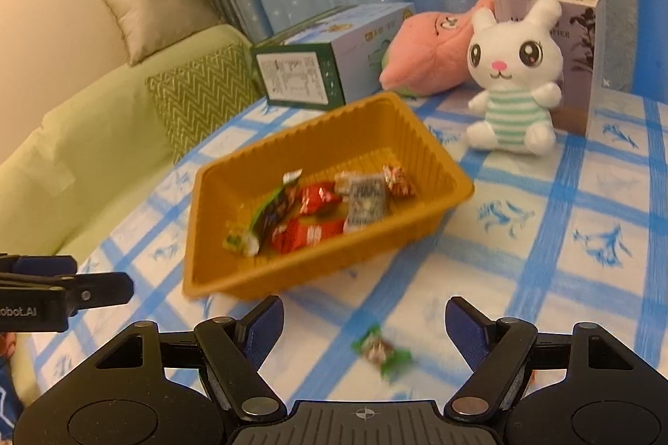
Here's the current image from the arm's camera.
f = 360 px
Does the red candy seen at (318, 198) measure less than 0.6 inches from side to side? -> no
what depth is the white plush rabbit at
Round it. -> The z-distance from the camera to the white plush rabbit is 13 inches.
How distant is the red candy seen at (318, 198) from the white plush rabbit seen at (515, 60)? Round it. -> As the crow flies, the white plush rabbit seen at (515, 60) to the red candy seen at (318, 198) is 10 inches.
